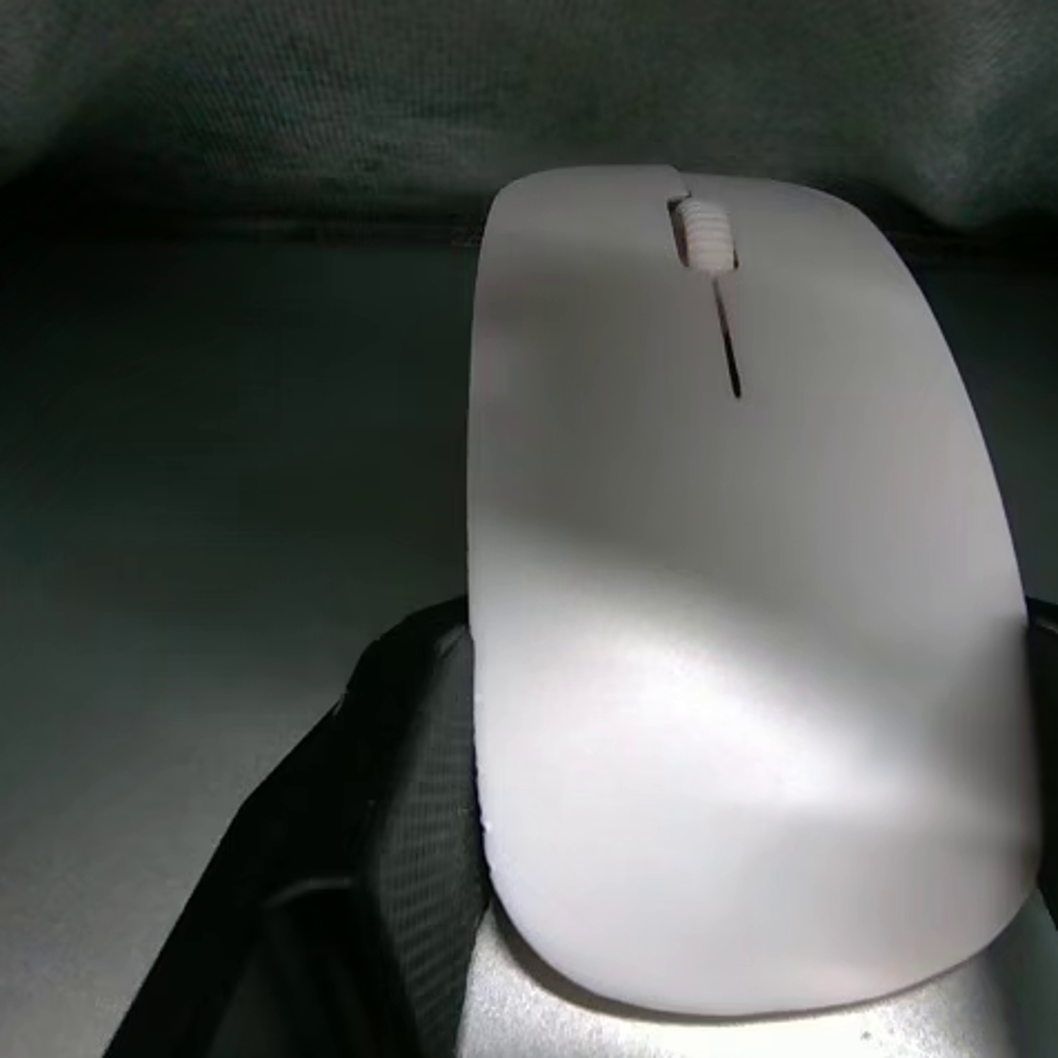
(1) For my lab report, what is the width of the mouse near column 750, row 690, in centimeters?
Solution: 5.8 cm
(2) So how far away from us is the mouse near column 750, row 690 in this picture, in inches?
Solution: 3.3 in
